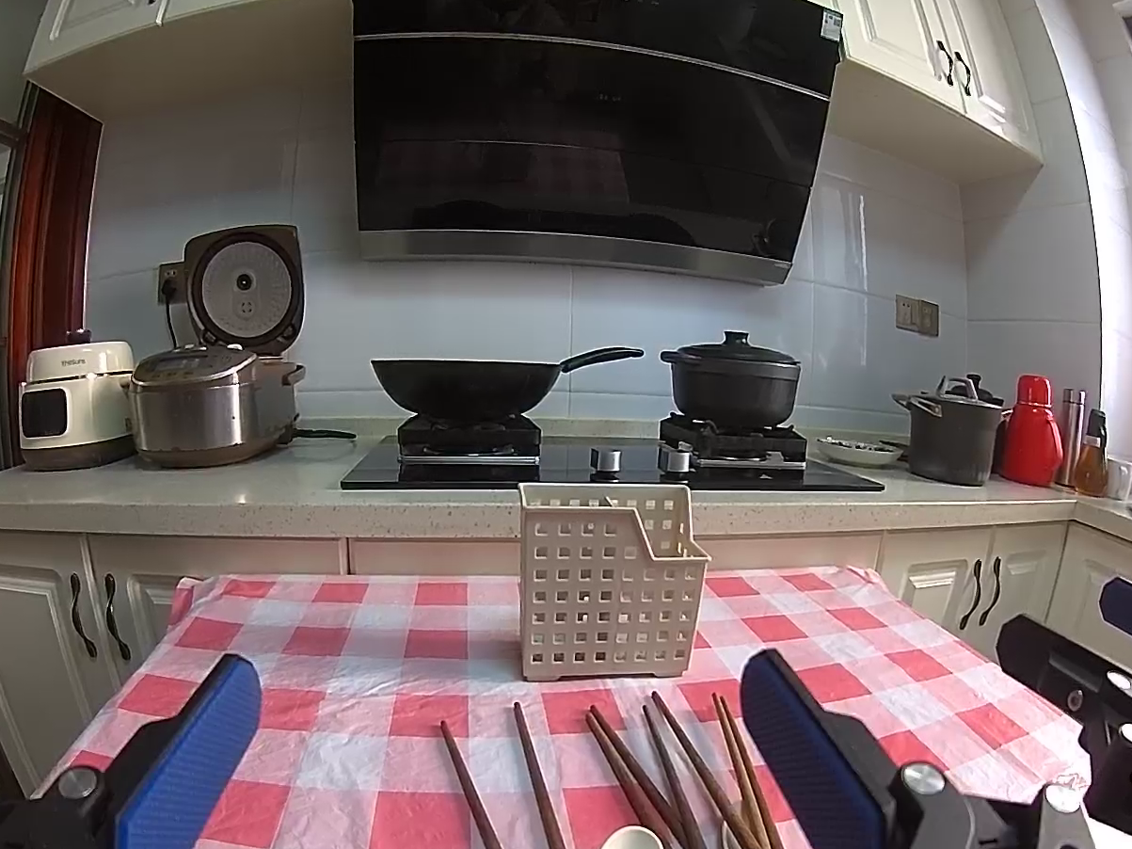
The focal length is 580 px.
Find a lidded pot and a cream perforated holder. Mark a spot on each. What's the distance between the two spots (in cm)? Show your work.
Lidded pot: pixel (736, 386), depth ~ 85.8 cm
Cream perforated holder: pixel (604, 598), depth ~ 43.9 cm
Difference in the image plane ~ 38.6 cm
Depth difference = 85.8 - 43.9 = 41.9 cm
Straight-line distance = sqrt(difference in the image plane**2 + depth difference**2) = sqrt(38.6**2 + 41.9**2) = 57.0 cm
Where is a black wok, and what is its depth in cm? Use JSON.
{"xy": [468, 391], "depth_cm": 83.1}
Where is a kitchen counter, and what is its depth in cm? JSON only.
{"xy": [223, 489], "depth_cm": 69.5}
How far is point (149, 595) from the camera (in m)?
0.664
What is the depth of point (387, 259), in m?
1.124
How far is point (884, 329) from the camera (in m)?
1.233
